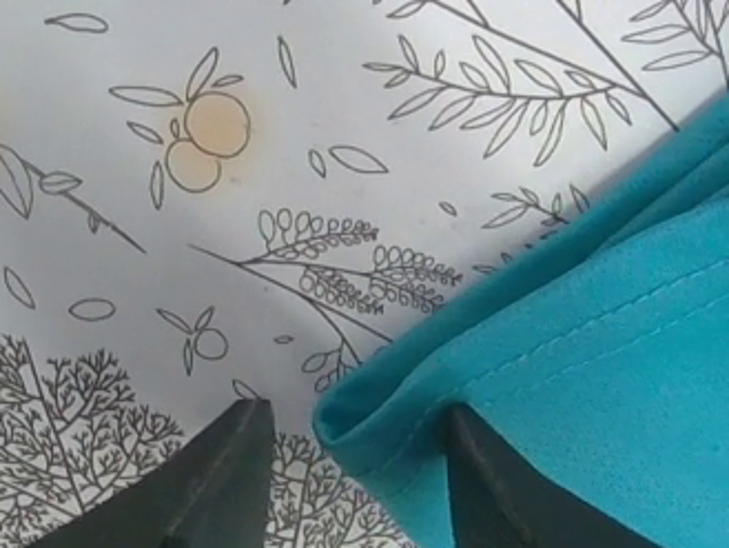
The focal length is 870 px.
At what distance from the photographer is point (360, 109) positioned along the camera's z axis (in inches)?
5.22

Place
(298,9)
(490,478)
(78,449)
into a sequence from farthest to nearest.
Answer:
(78,449), (298,9), (490,478)

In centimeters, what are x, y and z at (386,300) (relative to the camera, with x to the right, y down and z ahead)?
(0.4, 0.5, 14.4)

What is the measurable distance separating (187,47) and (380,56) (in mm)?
28

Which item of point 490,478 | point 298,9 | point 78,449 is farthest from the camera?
point 78,449

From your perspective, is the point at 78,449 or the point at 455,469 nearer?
the point at 455,469

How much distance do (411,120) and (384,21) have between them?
0.049ft

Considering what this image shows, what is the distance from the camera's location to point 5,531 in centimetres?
15.7

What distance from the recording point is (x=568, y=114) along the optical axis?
0.134 m

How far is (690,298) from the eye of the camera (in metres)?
0.138

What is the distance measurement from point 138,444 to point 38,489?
2.1 centimetres

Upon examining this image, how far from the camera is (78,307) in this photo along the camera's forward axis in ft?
0.466

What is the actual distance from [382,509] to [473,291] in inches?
1.80

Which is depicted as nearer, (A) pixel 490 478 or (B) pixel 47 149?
(A) pixel 490 478

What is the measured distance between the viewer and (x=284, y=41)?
5.07 inches

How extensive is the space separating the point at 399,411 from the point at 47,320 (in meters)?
0.060

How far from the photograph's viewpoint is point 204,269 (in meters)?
0.141

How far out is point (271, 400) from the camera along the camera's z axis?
149 millimetres

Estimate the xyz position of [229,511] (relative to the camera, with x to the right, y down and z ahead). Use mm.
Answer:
(-17, 30, 108)

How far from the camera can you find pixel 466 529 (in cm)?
11.8

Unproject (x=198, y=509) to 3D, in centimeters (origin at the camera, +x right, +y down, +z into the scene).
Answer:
(-1.8, 2.6, 9.4)
